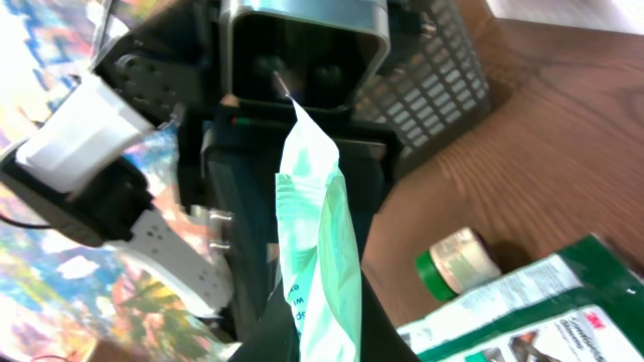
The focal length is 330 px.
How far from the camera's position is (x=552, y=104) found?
20.57 inches

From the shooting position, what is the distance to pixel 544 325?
0.306 metres

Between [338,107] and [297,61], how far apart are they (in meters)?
0.029

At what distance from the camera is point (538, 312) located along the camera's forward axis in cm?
31.7

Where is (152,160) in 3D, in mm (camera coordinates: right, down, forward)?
(-526, -60, 1026)

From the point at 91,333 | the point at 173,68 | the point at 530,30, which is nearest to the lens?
the point at 173,68

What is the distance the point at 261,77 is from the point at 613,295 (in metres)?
0.365

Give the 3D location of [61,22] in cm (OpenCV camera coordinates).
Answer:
(-65.3, -39.8, 82.1)

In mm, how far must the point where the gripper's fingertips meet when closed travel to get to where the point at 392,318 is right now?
424

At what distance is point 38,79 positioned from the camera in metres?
0.882

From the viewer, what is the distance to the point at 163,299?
52.78 inches

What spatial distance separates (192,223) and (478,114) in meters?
0.974

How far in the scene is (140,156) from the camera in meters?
1.017

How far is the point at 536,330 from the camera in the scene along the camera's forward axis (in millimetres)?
307

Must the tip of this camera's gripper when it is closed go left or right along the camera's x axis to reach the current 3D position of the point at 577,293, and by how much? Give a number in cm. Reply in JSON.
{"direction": "right", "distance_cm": 24.8}

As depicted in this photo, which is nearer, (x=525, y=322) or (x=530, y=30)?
(x=525, y=322)

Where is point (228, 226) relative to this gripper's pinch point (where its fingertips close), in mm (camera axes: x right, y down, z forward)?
(-32, -18, 21)

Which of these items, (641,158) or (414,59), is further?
(414,59)

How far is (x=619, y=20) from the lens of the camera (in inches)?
20.50

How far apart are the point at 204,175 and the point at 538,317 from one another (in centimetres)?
34.8

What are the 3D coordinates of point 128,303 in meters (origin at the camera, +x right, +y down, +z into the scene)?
(-0.788, 0.512, 1.336)

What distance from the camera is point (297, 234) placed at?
0.266 feet

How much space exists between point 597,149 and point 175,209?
44.09 inches

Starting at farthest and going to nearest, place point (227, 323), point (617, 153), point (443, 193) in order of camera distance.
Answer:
1. point (443, 193)
2. point (227, 323)
3. point (617, 153)

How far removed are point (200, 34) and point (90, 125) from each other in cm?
12.6

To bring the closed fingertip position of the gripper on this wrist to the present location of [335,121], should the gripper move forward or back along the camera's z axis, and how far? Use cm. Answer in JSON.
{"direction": "forward", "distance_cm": 4.9}

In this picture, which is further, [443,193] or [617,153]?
[443,193]
